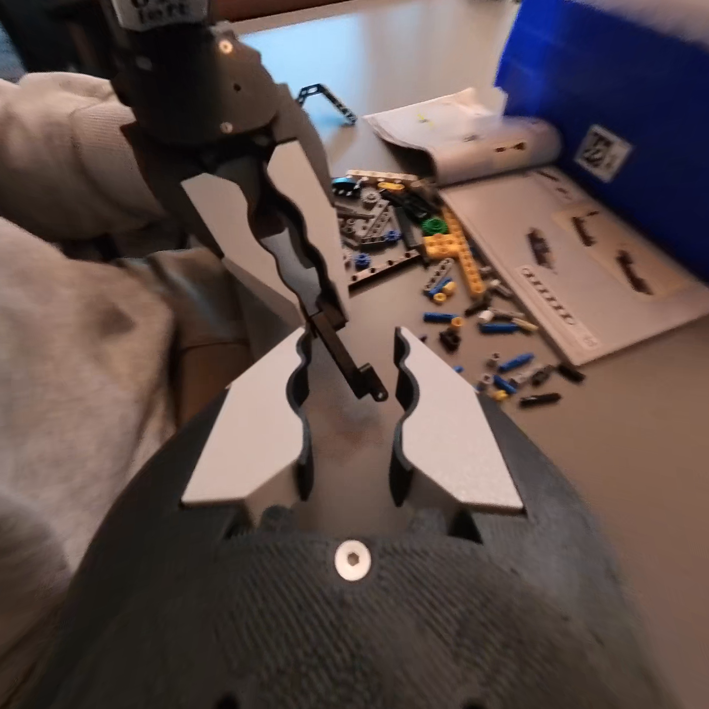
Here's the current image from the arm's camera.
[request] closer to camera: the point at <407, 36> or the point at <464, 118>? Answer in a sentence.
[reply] The point at <464, 118> is nearer.
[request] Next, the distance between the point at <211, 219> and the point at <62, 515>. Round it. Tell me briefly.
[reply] ~0.16 m
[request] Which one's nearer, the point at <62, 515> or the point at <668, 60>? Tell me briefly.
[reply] Looks like the point at <62, 515>.
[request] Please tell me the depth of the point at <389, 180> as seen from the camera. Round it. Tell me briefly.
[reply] 0.29 m from the camera.
